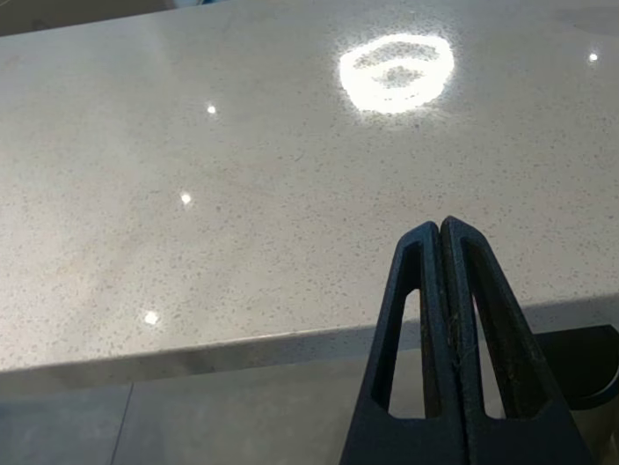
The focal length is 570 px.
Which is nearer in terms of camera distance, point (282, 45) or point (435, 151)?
point (435, 151)

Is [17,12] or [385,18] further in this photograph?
[17,12]

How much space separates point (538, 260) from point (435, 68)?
29.5cm

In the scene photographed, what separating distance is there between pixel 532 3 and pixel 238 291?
0.516 m

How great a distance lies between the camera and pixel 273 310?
1.436 ft

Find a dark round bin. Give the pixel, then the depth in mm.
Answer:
(591, 365), 883 mm

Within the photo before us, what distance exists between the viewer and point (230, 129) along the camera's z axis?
0.624 meters

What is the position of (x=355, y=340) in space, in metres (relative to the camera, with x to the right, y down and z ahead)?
(0.035, 0.080, 0.417)

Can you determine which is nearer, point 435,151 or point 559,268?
point 559,268

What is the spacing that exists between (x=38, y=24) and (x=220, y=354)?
2315 mm

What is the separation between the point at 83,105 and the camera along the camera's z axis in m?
0.726

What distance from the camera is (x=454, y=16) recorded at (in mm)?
700

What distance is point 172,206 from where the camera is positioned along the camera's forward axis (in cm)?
55.3

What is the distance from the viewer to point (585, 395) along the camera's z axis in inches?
33.46

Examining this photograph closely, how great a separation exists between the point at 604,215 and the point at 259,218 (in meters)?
0.294

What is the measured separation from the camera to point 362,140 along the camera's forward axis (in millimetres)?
567

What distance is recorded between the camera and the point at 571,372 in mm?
883

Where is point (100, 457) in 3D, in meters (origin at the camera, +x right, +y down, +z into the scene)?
(-0.464, 0.510, 1.336)
